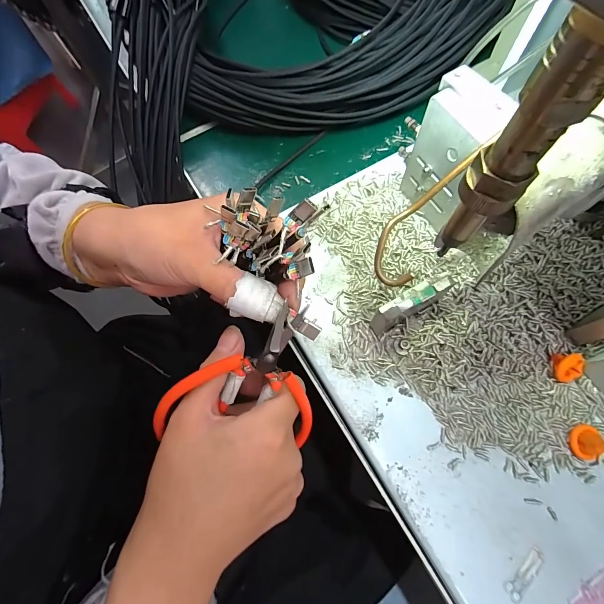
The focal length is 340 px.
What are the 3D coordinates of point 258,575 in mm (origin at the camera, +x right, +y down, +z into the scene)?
(-45, 288, 357)

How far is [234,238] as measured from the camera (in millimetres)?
171

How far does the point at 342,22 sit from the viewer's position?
35.2 cm

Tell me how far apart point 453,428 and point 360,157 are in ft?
0.768

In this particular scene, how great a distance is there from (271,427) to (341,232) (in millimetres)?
158

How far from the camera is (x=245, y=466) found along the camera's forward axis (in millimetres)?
164

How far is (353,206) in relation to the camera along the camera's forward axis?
274 millimetres

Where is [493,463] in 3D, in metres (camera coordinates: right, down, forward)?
(0.117, 0.099, 0.208)

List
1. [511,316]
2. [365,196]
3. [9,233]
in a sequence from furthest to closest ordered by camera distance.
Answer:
[365,196] > [511,316] > [9,233]

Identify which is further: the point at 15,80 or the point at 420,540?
the point at 15,80

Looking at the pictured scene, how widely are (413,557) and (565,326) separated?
1.082 feet

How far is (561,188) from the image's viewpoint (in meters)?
0.131

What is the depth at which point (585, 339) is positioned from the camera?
0.739ft

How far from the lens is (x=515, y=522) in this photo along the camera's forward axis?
0.198 m

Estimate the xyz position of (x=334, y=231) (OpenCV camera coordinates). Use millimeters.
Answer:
(25, -55, 265)

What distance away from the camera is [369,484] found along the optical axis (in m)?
0.417

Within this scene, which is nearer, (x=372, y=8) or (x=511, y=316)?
(x=511, y=316)

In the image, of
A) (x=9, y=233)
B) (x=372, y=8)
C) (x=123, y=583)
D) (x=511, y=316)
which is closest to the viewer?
(x=123, y=583)

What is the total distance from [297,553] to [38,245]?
389 millimetres

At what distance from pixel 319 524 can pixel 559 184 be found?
42.6 centimetres

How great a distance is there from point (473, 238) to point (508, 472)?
144 mm

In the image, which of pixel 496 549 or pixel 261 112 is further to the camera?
pixel 261 112

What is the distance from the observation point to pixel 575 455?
8.15 inches
